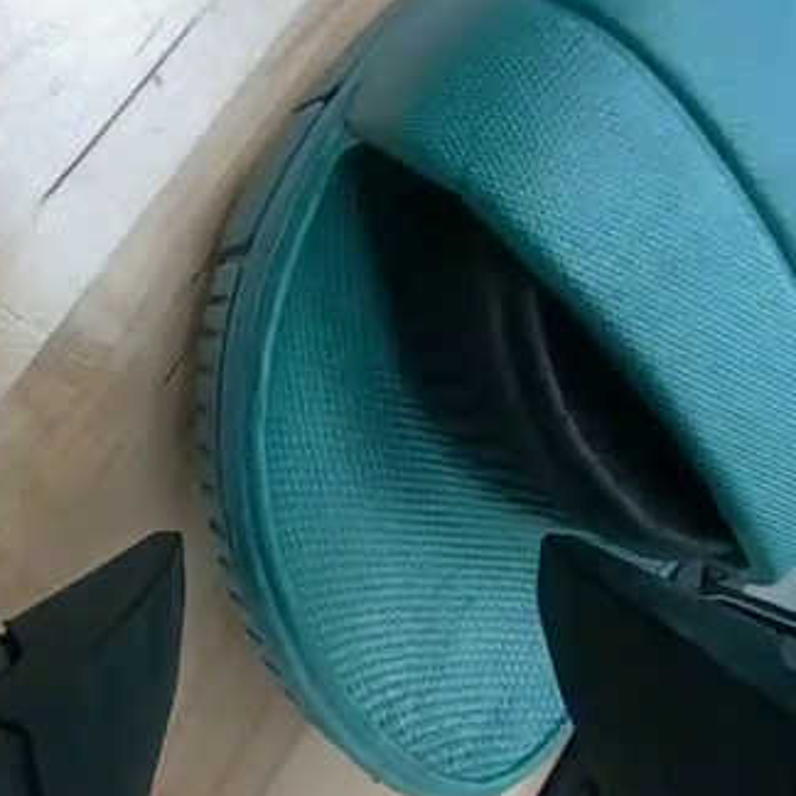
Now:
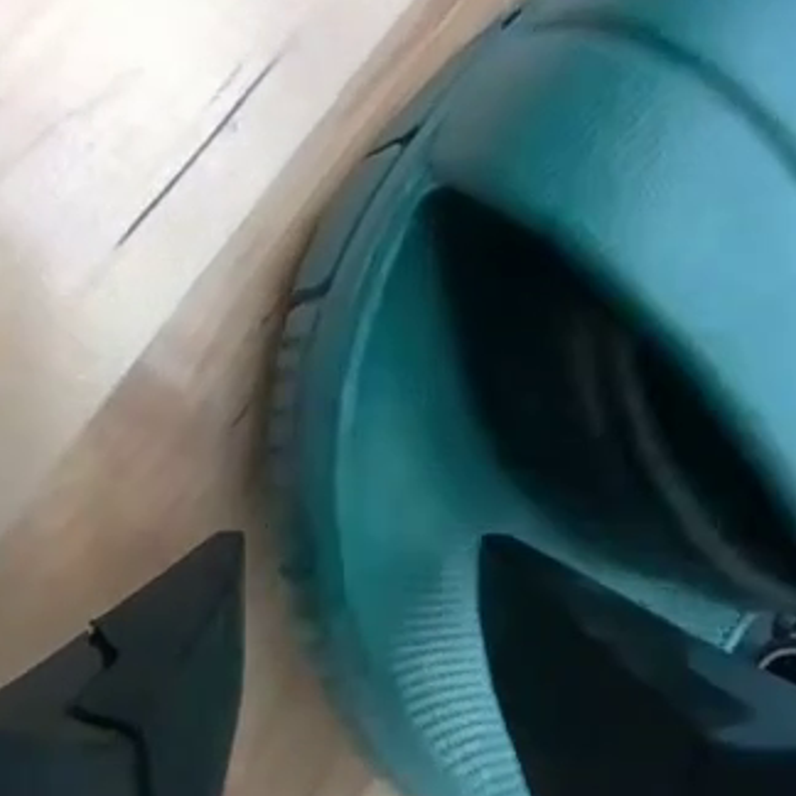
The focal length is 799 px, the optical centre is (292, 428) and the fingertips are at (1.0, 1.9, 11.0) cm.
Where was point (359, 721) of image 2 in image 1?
[284, 664]
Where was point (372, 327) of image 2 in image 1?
[290, 285]
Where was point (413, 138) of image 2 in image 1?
[336, 95]
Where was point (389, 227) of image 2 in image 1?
[308, 184]
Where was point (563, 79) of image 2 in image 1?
[477, 36]
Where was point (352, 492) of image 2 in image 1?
[274, 451]
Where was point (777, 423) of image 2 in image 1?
[680, 376]
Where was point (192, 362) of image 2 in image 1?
[122, 318]
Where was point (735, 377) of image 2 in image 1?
[640, 331]
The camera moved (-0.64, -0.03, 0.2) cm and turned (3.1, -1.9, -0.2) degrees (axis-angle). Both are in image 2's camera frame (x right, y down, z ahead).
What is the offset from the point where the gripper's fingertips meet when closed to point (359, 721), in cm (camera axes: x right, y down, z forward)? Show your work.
Match in image 1: (284, 664)
Lens distortion: small
Corrected for the turn = (284, 664) rotated by (-3.1, 1.9, 0.2) degrees = (310, 712)
Parallax in x = 310 − 359 = -49 px
Pixels from centre = 310 − 292 = 18 px
Depth = (focal length × move right − pixels from centre × move ahead) / parallax = (799 × (-0.64) − 18 × 0.2) / (-49) = (-511.36 − 3.6) / (-49) = -514.96 / (-49) = 10.5 cm
Right of the camera = (x − centre x) × depth / focal length = (359 − 292) × 10.5 / 799 = 0.9 cm
Down from the camera = (y − centre y) × depth / focal length = (721 − 428) × 10.5 / 799 = 3.9 cm
From the fingertips = (right, down, depth) − fingertips = (0.9, 3.9, 10.5) − (1.0, 1.9, 11.0) = (-0.1, 2.0, -0.5) cm
Between the fingers? maybe
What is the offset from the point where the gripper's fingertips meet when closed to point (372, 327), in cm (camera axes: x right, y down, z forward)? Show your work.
Match in image 1: (290, 285)
Lens distortion: small
Corrected for the turn = (290, 285) rotated by (-3.1, 1.9, 0.2) degrees = (317, 329)
Parallax in x = 317 − 372 = -55 px
Pixels from centre = 317 − 292 = 25 px
Depth = (focal length × move right − pixels from centre × move ahead) / parallax = (799 × (-0.64) − 25 × 0.2) / (-55) = (-511.36 − 5) / (-55) = -516.36 / (-55) = 9.4 cm
Right of the camera = (x − centre x) × depth / focal length = (372 − 292) × 9.4 / 799 = 0.9 cm
Down from the camera = (y − centre y) × depth / focal length = (327 − 428) × 9.4 / 799 = -1.2 cm
From the fingertips = (right, down, depth) − fingertips = (0.9, -1.2, 9.4) − (1.0, 1.9, 11.0) = (-0.1, -3.1, -1.6) cm
Between the fingers? no
